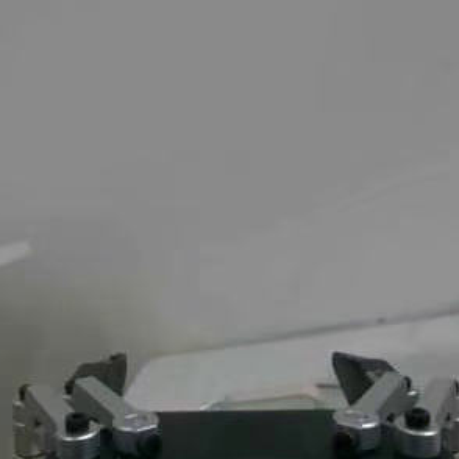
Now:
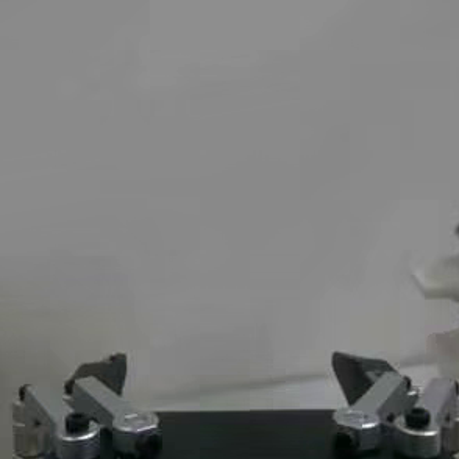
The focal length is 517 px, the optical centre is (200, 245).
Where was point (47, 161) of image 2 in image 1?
[76, 112]
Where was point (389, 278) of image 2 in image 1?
[431, 225]
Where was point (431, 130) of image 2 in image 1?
out of view
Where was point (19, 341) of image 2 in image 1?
[53, 295]
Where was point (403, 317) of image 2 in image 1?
[445, 265]
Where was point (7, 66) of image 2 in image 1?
[31, 14]
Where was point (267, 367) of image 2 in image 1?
[303, 318]
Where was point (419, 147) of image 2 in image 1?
out of view
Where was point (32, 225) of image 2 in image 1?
[62, 178]
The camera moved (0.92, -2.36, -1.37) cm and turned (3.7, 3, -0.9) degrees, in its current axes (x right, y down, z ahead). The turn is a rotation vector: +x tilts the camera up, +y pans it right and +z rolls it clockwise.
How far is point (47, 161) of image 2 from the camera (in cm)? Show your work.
Same point in image 1: (76, 112)
Lens distortion: small
With the camera's turn undone = (76, 112) rotated by (-3.7, -3, 0.9) degrees = (51, 143)
Disparity in y = 143 - 161 = -18 px
Pixels from centre = 143 - 245 = -102 px
Depth = (focal length * move down - pixels from centre * move ahead) / disparity = (517 * (-2.36) - (-102) * (-1.37)) / (-18) = (-1220.12 - 139.74) / (-18) = -1359.86 / (-18) = 75.5 cm
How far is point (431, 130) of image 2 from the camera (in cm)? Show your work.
Same point in image 1: out of view, so can't triangulate
Depth by eye ≈ 68.9 cm
